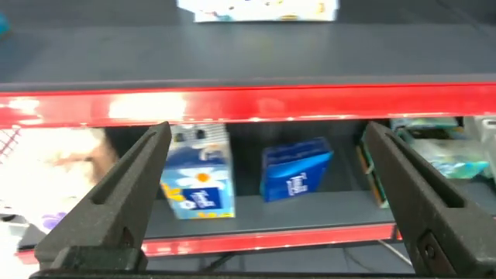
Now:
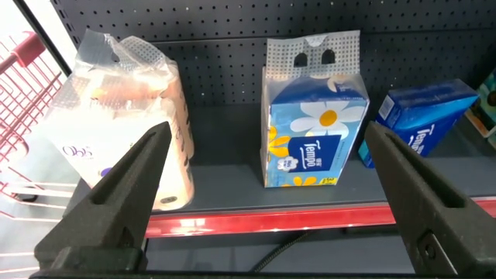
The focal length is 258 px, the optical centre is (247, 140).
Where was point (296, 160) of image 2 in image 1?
[192, 203]
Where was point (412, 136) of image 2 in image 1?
[288, 181]
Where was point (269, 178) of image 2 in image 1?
[177, 213]
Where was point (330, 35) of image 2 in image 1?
hidden
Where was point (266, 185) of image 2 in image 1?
[178, 218]
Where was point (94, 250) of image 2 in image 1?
on the gripper
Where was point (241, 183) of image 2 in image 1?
[162, 215]
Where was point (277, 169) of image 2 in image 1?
[181, 208]
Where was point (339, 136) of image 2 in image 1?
[216, 188]
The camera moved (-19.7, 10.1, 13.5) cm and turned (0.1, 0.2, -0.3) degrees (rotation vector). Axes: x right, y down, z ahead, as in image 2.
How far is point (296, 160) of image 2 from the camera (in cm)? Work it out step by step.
Match in image 1: (192, 203)
Lens distortion: small
Corrected for the turn = (192, 203) rotated by (-0.1, -0.2, 0.3) degrees = (191, 203)
Shift in x = 191 − 296 = -105 px
Pixels from centre = 191 − 247 = -56 px
Depth = (focal length × move right − pixels from centre × move ahead) / shift = (258 × (-19.7) − (-56) × 13.5) / (-105) = (-5082.6 − (-756)) / (-105) = -4326.6 / (-105) = 41.2 cm
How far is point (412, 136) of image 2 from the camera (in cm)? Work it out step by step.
Match in image 1: (288, 181)
Lens distortion: small
Corrected for the turn = (288, 181) rotated by (-0.1, -0.2, 0.3) degrees = (287, 182)
Shift in x = 287 − 412 = -125 px
Pixels from centre = 287 − 247 = 40 px
Depth = (focal length × move right − pixels from centre × move ahead) / shift = (258 × (-19.7) − 40 × 13.5) / (-125) = (-5082.6 − 540) / (-125) = -5622.6 / (-125) = 45.0 cm
